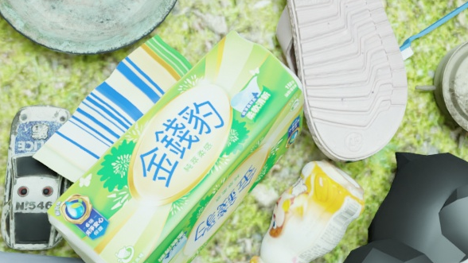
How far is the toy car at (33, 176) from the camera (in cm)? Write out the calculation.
Edges: (44, 105), (29, 250)
True span ~ 11.4 cm
Span in the image = sqrt((44 - 29)**2 + (250 - 105)**2) = 146 px
Focal length ~ 730 px
Depth = focal length * true span / span in the image = 730 * 11.4 / 146 = 57.0 cm
